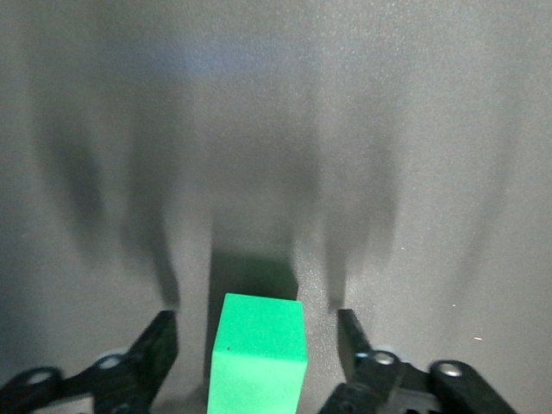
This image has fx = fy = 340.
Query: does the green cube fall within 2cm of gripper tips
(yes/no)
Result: No
